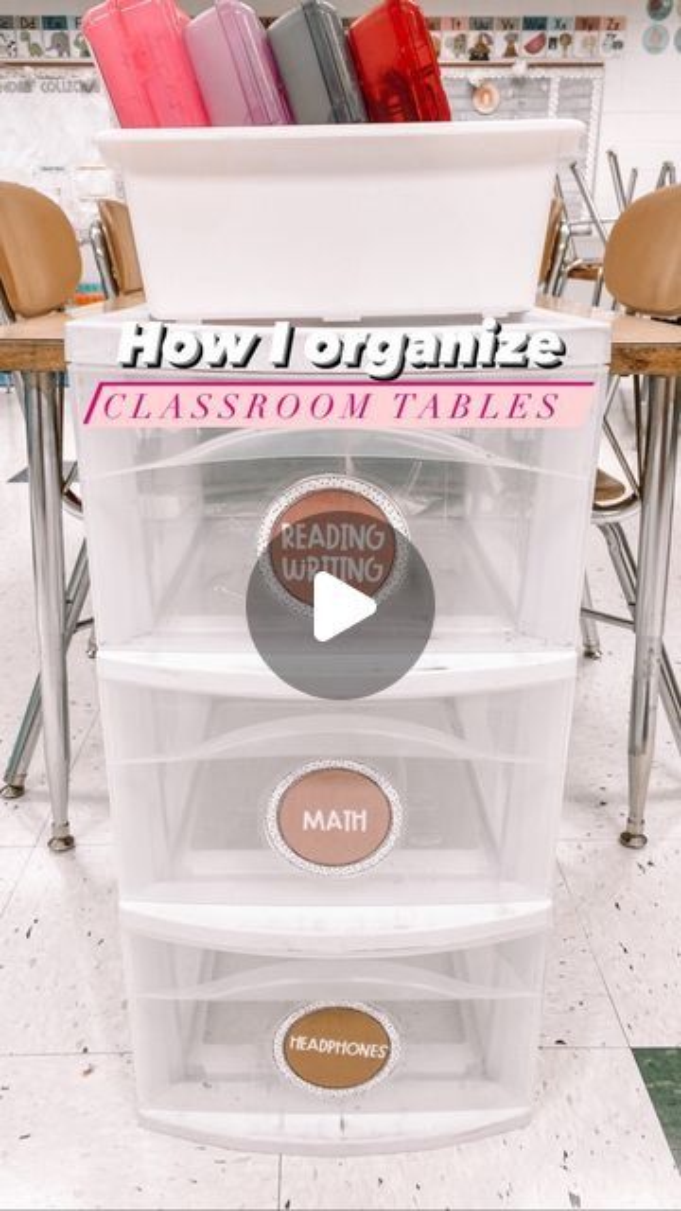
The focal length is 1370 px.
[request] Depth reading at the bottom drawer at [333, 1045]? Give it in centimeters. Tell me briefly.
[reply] It's about 113.7 centimetres away.
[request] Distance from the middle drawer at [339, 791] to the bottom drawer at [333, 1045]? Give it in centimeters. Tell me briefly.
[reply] About 23.1 centimetres.
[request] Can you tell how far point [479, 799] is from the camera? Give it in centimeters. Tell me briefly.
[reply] 112.0 centimetres.
